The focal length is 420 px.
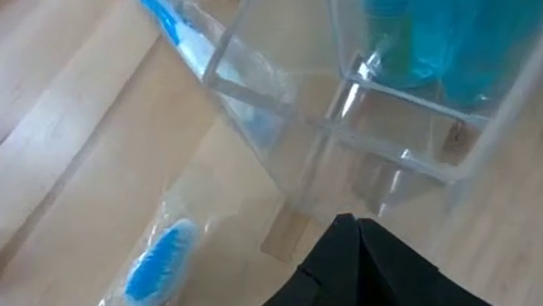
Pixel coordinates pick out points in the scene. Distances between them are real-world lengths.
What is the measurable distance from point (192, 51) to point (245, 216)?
3.04 inches

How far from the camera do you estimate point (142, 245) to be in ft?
0.513

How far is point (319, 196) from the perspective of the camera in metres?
0.148

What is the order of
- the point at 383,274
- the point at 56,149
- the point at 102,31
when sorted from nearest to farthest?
the point at 383,274, the point at 56,149, the point at 102,31

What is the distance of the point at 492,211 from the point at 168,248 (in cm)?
10.8

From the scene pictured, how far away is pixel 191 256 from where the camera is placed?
0.150 m

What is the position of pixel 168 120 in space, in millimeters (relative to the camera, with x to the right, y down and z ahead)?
(-42, -13, 179)

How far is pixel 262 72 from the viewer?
17.6cm

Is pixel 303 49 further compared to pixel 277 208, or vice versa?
pixel 303 49

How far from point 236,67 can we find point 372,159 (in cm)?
7.1

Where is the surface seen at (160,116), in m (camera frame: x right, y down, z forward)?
(-0.046, -0.015, 0.180)

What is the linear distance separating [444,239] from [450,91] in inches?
2.20

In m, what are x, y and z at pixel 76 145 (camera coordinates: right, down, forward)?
(-0.081, -0.003, 0.184)

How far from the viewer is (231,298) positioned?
14.0 centimetres

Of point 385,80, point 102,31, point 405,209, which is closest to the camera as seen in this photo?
point 405,209

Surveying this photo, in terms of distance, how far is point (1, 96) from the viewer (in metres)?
0.207

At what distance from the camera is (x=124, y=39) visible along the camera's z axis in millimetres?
205

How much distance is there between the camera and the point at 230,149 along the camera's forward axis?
16.6cm

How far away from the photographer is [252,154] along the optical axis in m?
0.162

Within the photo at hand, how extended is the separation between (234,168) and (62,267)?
0.072m

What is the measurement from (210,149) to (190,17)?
0.073 metres

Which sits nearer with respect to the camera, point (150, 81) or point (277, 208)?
point (277, 208)
